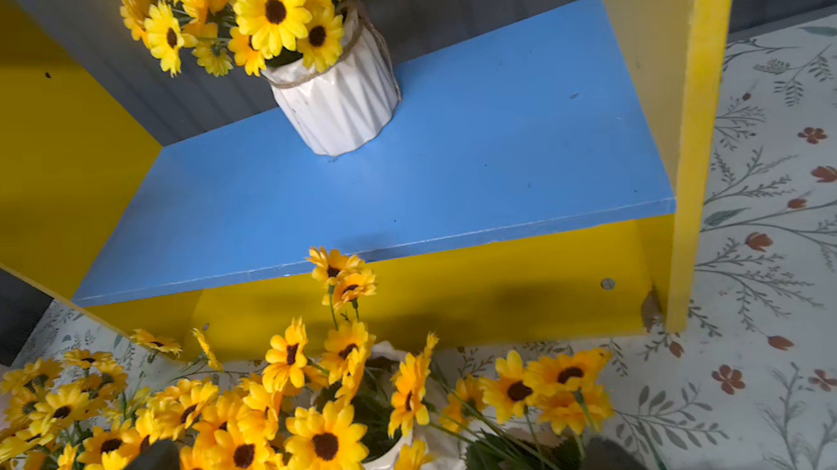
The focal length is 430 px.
Lining up the fingers on the white pot near 340,107 means moving them 4 cm to the left and 2 cm up.
The approach-axis offset between the TCP and the white pot near 340,107 is 26 cm.
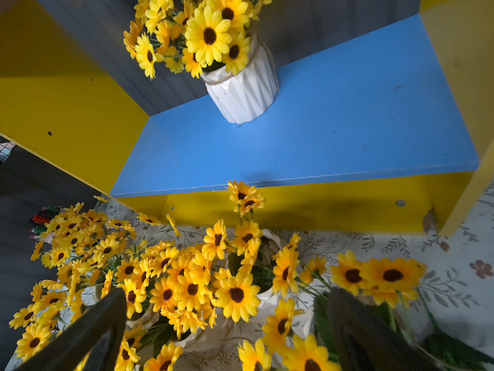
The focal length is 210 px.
Lining up the fingers on the white pot near 242,94 means moving them 1 cm to the right and 6 cm up.
The approach-axis offset between the TCP and the white pot near 242,94 is 22 cm.
